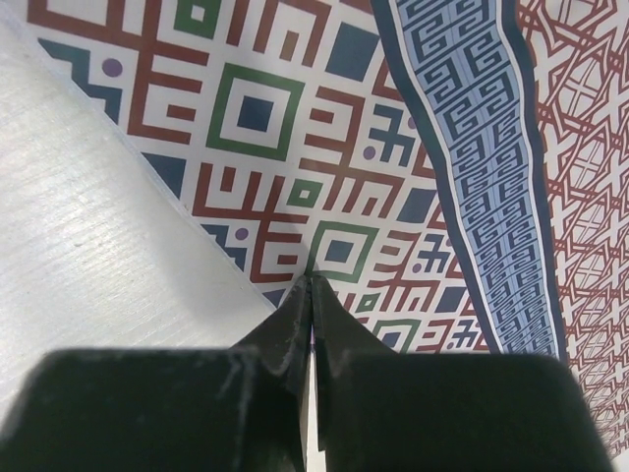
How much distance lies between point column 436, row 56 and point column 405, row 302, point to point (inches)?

4.0 in.

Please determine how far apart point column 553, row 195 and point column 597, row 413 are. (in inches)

9.6 in.

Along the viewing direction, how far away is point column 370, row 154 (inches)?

5.4 in.

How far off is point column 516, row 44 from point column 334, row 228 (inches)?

3.7 in.

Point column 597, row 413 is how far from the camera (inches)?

12.3 in.

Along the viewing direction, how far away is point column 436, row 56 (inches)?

5.1 in.

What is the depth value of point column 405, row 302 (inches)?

6.9 in.

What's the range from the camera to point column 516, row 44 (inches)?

5.4 in.

